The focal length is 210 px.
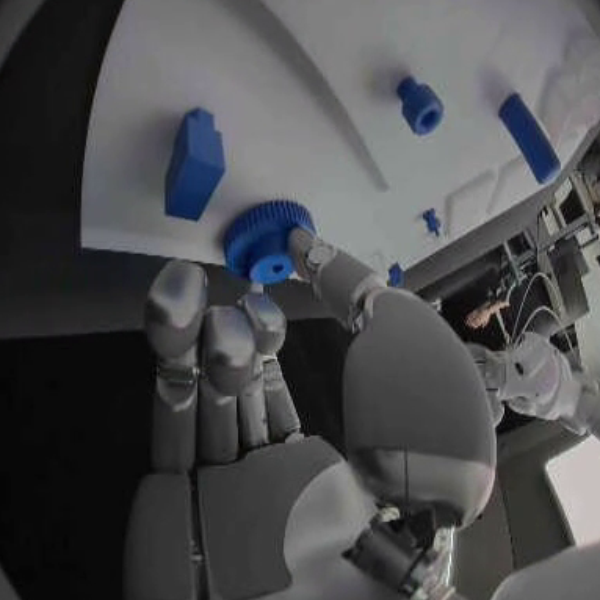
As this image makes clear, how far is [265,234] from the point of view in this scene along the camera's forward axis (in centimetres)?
11.3

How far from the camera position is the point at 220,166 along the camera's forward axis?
0.173 feet

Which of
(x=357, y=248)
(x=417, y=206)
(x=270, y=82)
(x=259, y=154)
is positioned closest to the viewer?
(x=270, y=82)

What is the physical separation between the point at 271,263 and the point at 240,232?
0.023 metres

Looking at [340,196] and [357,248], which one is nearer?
[340,196]

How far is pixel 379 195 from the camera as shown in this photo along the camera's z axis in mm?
134

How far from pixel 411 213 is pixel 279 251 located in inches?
5.25

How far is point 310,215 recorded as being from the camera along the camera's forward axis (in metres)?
0.133

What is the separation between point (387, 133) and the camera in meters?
0.078

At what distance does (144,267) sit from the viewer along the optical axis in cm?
11.7

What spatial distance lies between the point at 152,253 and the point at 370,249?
19.6 centimetres

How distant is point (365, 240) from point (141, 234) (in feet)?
0.582

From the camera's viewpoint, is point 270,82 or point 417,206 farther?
point 417,206

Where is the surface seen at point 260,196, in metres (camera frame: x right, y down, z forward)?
(-0.020, -0.043, 0.105)

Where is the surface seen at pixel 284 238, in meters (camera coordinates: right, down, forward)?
(-0.009, -0.027, 0.114)

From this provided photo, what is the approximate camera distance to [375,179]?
11.9 cm

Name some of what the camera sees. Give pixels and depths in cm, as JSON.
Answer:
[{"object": "gear", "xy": [260, 242], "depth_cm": 11.4}, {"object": "blue block", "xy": [193, 162], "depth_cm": 4.7}]

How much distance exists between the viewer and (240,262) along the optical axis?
0.405 feet
